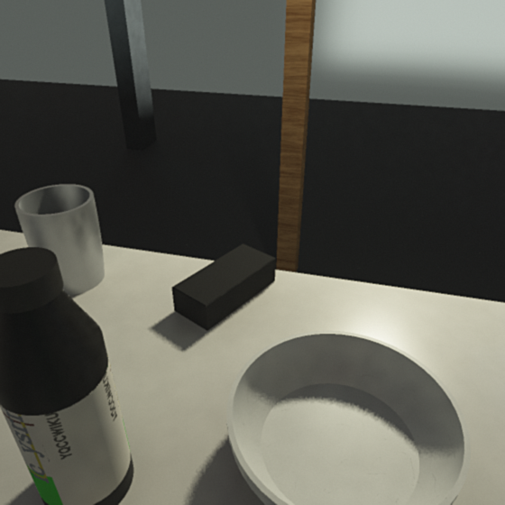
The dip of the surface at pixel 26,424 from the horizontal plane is 90°.
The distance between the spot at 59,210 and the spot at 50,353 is 28 cm.
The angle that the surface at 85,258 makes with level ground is 87°.
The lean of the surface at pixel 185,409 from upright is 90°.
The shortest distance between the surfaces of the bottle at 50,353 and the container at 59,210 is 16 cm.
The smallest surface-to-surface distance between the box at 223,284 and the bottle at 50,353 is 12 cm.
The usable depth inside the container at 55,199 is 8 cm.
